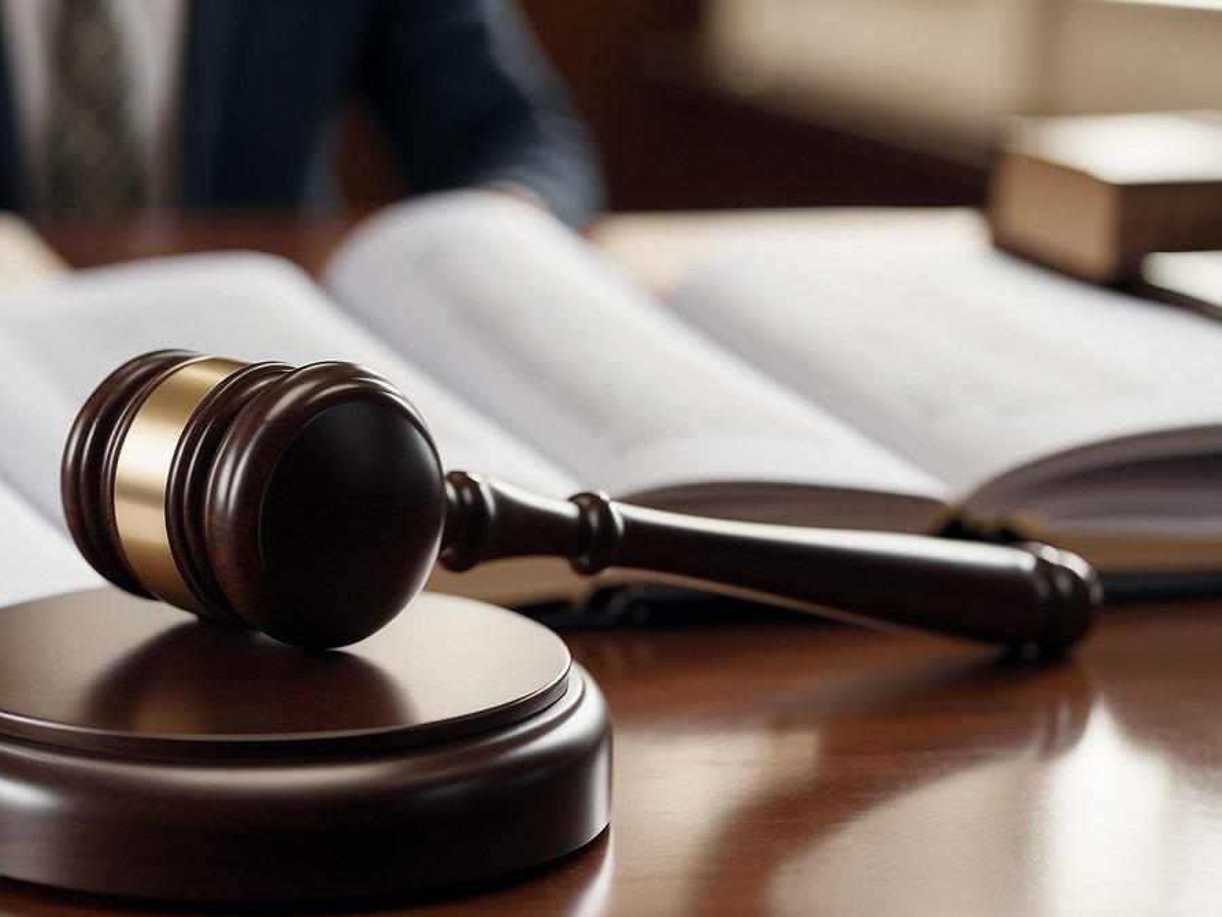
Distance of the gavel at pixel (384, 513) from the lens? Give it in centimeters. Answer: 48.3 cm.
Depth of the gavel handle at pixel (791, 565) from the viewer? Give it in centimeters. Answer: 55.0 cm.
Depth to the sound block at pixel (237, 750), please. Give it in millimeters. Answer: 459 mm.
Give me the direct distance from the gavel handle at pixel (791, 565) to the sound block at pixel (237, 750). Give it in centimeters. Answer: 13.7 cm.
